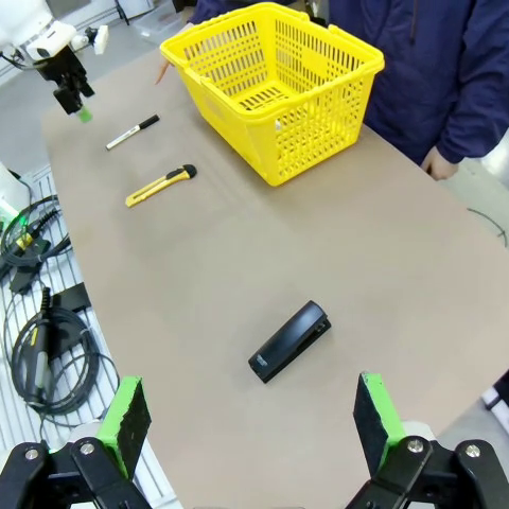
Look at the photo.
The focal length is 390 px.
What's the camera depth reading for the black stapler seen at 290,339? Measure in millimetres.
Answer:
Around 459 mm.
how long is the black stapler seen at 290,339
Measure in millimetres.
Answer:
Around 113 mm.
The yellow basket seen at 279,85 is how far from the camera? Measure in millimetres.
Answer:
Around 786 mm.
